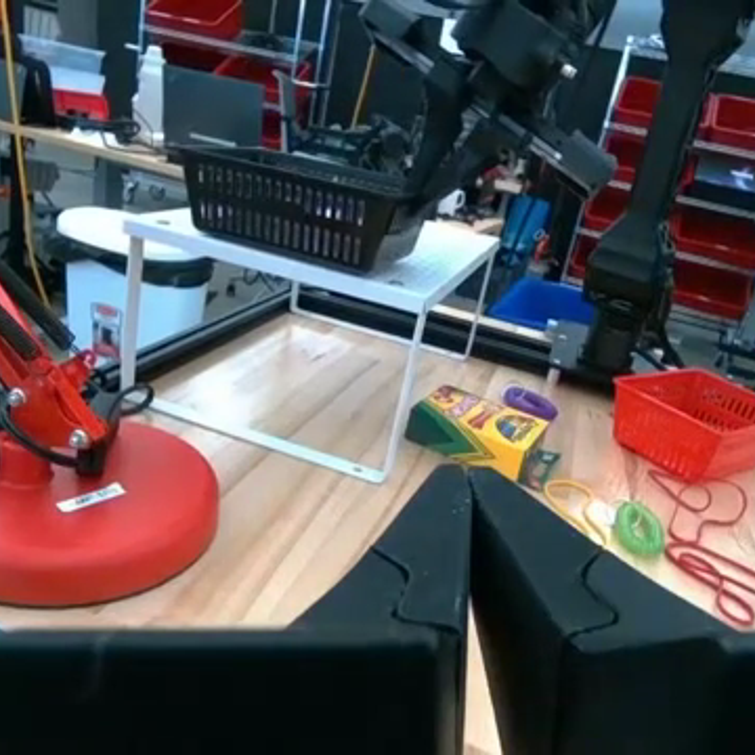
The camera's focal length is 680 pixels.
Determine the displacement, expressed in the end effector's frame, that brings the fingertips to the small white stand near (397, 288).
1.7 centimetres left, 3.3 centimetres down and 32.2 centimetres forward

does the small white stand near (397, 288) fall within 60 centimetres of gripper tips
yes

